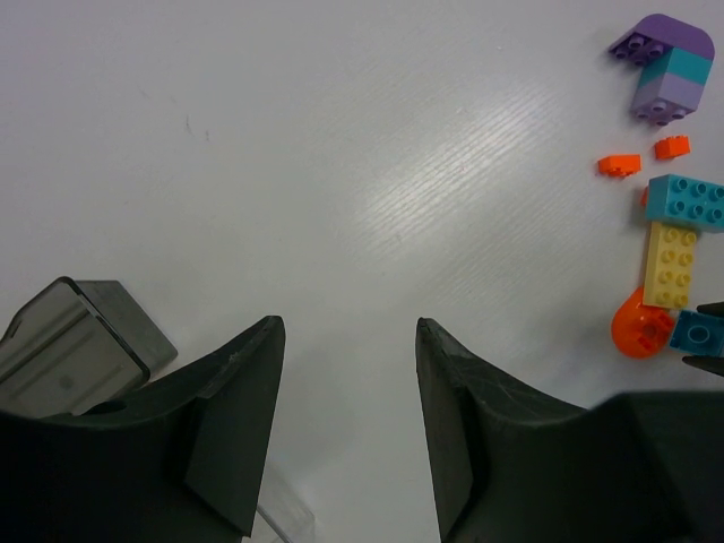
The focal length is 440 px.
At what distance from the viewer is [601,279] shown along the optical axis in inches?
13.54

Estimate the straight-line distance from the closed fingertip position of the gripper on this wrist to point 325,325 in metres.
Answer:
0.18

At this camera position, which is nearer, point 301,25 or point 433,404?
point 433,404

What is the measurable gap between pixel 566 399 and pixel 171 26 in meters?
0.41

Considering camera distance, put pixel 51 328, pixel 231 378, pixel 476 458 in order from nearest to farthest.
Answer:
1. pixel 476 458
2. pixel 231 378
3. pixel 51 328

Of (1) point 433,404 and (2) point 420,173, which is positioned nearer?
(1) point 433,404

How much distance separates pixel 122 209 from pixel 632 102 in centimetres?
39.7

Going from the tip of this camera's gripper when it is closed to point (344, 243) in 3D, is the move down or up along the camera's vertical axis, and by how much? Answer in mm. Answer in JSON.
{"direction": "up", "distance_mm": 41}

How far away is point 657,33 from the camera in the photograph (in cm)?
31.2

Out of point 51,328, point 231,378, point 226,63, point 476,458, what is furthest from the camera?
point 226,63

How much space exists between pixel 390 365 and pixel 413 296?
0.06 metres

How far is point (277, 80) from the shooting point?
32.5cm

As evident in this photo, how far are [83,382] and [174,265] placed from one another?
0.10m

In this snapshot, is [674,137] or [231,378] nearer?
[231,378]

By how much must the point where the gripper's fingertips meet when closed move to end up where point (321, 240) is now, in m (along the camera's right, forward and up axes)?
(-0.026, 0.180, 0.044)

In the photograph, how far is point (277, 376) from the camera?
140 mm

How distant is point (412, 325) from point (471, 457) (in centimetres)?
26.6

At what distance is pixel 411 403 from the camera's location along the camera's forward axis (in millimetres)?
336

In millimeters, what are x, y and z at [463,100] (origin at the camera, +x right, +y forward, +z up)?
(74, 334, 135)

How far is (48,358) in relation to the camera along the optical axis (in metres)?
0.28

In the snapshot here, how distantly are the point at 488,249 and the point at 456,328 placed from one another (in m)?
0.07

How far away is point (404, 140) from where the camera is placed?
33.2 cm

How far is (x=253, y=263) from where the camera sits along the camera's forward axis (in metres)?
0.33

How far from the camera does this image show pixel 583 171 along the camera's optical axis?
1.119ft

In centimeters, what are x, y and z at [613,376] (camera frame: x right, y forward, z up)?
(19.6, 34.6, -7.8)

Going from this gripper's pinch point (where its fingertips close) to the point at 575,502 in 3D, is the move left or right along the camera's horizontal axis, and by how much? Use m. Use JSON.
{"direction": "right", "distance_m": 0.026}

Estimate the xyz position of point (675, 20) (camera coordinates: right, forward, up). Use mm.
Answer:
(222, 313, 183)
